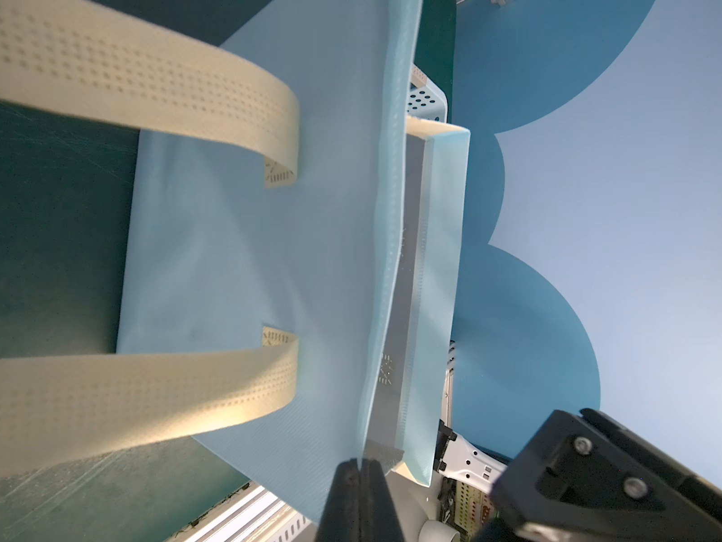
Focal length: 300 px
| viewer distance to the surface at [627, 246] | 527 millimeters |
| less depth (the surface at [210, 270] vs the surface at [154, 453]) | The surface at [210, 270] |
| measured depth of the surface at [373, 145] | 90 millimeters |
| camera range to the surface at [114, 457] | 285 millimeters |
